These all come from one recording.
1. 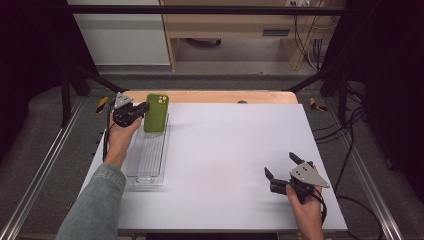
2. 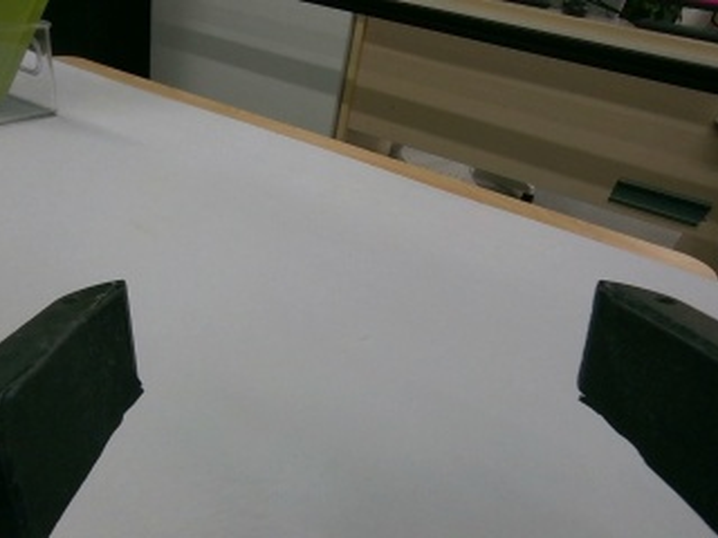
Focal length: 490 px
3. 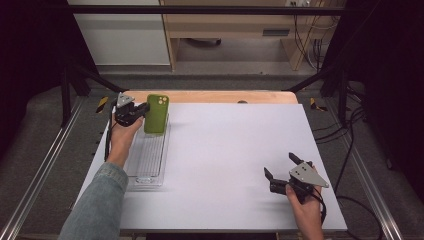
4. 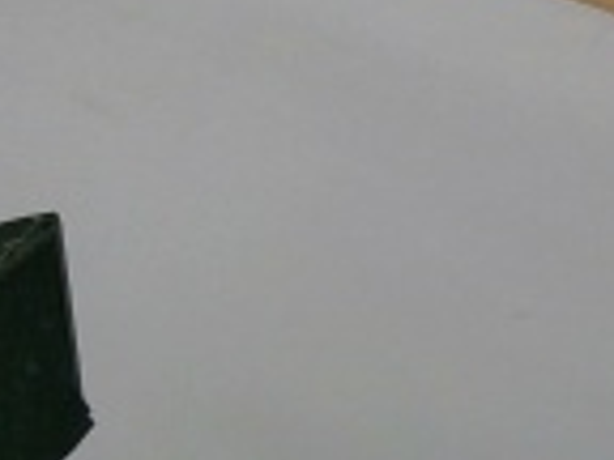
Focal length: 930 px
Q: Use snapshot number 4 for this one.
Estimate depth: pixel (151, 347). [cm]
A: Roughly 21.7 cm.
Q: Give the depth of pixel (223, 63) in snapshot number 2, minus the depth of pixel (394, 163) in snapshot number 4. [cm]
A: 130.4 cm.
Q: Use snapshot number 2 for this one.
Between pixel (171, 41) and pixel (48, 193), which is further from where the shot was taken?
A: Pixel (171, 41).
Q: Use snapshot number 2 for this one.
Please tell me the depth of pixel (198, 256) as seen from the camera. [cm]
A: Roughly 26.8 cm.
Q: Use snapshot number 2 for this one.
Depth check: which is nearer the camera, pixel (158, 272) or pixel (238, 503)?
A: Pixel (238, 503).
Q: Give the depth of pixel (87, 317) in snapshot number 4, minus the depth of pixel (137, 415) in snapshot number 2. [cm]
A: 4.8 cm.
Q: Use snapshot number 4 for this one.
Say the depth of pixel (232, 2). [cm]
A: Roughly 37.5 cm.
